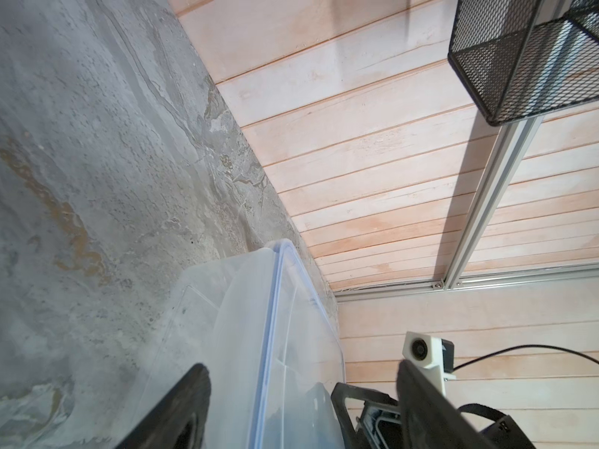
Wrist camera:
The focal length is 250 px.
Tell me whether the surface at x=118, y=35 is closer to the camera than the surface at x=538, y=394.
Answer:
Yep.
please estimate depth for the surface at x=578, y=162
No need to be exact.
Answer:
0.45 m.
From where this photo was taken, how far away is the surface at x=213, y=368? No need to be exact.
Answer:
0.11 m.
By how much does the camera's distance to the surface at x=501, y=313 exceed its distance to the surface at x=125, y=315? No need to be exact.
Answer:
0.62 m.
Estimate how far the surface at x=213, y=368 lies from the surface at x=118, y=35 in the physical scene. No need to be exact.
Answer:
0.21 m.
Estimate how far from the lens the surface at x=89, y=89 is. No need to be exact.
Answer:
0.15 m.
